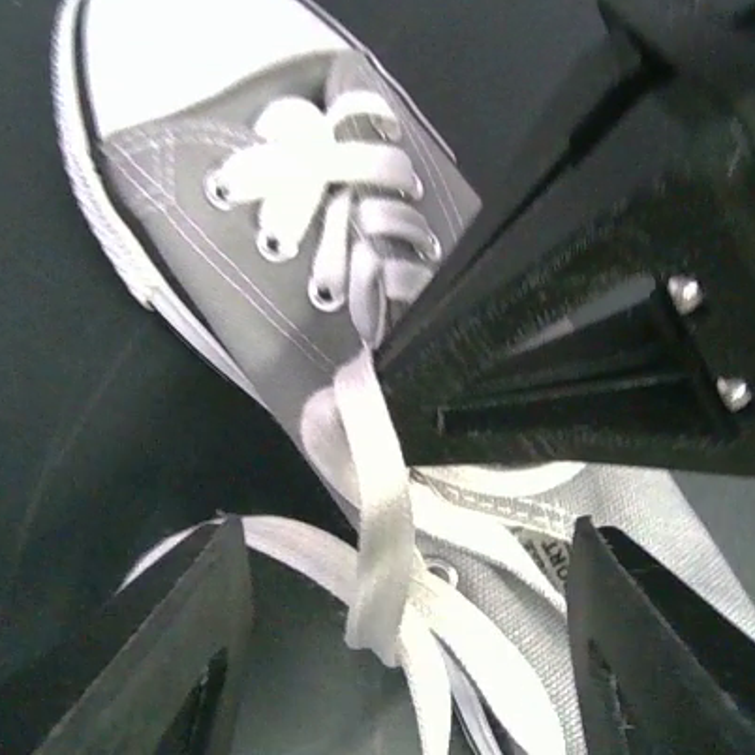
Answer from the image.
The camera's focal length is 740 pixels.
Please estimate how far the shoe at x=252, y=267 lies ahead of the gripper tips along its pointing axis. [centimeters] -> About 7.6 centimeters
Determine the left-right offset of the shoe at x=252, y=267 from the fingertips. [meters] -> Left 0.035 meters
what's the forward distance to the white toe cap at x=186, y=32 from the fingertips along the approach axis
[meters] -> About 0.116 meters
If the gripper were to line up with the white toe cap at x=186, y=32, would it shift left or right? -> Left
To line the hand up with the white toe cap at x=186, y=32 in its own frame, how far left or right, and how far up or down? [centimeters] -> Left 5.5 centimeters, up 5.5 centimeters
